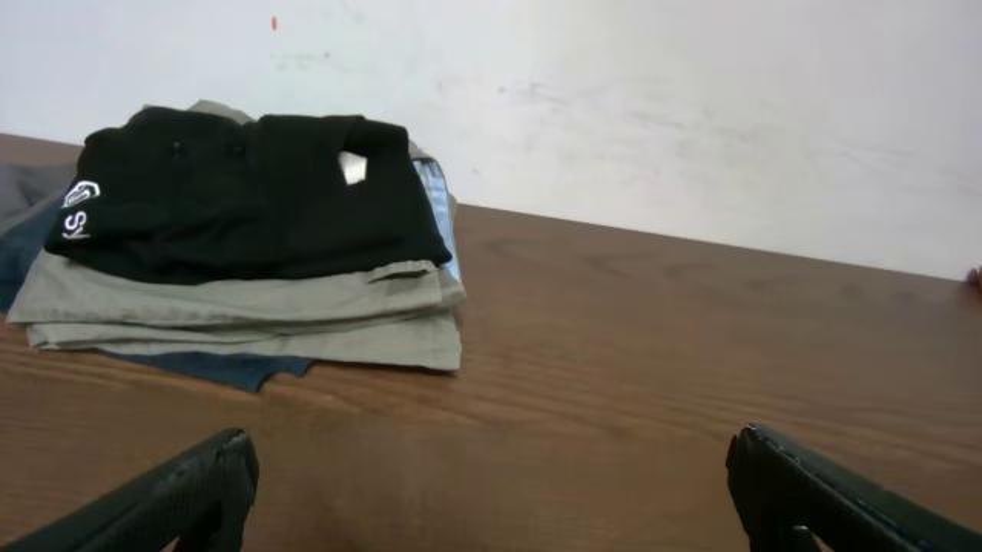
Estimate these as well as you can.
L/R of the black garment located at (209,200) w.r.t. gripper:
Left.
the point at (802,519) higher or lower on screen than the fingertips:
Lower.
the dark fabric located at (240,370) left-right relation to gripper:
Left.
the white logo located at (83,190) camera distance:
0.29 metres.
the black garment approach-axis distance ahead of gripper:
0.24 metres.
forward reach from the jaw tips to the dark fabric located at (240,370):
0.19 metres.
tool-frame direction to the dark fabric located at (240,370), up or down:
Down.
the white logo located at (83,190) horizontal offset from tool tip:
Left 0.24 metres.
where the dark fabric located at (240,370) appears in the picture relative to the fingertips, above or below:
Above.
